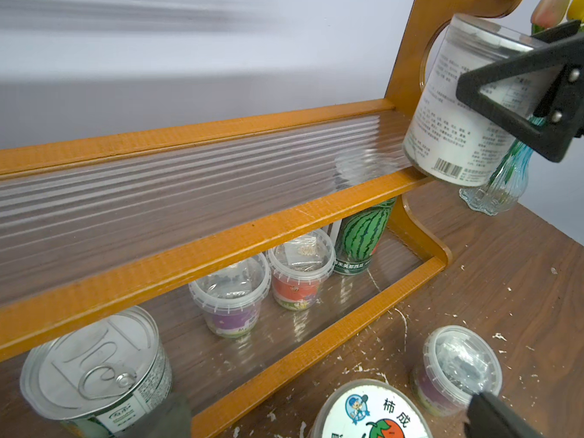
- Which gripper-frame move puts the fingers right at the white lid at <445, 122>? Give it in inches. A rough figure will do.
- right: 4 in, then up: 3 in, then forward: 7 in
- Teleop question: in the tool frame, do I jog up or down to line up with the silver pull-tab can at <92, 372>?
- down
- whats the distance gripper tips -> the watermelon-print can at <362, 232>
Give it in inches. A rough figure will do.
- 9 in
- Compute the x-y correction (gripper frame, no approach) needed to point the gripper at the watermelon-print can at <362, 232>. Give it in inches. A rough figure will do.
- right: 2 in, then down: 2 in
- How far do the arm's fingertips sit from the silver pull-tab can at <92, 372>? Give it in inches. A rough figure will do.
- 7 in
